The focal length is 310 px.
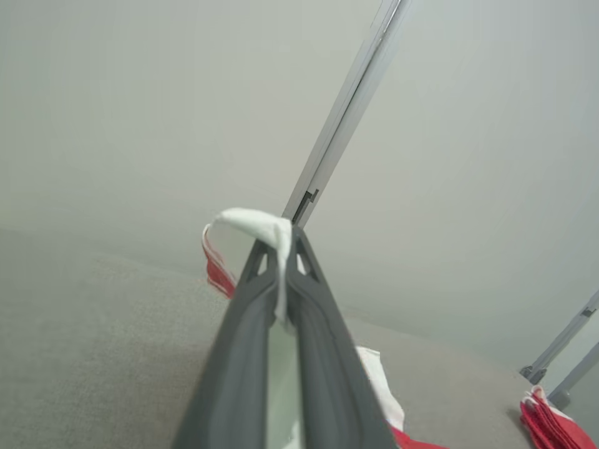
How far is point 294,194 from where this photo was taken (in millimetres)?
722

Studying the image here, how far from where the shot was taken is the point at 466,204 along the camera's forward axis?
0.802 metres

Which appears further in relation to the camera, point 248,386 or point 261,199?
point 261,199

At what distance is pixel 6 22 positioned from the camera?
486 mm

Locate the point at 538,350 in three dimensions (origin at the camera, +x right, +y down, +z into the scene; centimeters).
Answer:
(82.8, 43.9, 106.5)

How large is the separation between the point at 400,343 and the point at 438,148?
46.3 cm

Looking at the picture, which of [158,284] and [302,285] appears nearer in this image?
[302,285]

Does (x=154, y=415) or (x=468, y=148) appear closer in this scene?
(x=154, y=415)

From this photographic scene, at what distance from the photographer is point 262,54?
1.931 feet

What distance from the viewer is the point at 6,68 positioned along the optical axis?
1.695 ft

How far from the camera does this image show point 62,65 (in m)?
0.533

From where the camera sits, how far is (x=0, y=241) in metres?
0.366

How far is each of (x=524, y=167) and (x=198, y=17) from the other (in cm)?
83.6

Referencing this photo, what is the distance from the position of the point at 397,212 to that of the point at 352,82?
13.23 inches

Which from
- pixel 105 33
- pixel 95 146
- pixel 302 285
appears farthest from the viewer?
pixel 95 146

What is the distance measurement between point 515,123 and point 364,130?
14.88 inches

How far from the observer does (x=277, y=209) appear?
72.3 centimetres

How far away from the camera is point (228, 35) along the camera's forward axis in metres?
0.564

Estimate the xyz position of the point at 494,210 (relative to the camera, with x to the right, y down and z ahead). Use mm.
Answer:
(520, -38, 821)

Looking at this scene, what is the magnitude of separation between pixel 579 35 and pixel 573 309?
839 mm

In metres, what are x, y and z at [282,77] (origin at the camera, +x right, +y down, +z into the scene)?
(-0.034, -0.301, 0.613)

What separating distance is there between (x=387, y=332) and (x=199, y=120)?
21.74 inches

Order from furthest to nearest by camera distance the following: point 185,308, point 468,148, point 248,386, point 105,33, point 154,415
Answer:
point 468,148 > point 105,33 > point 185,308 > point 154,415 > point 248,386
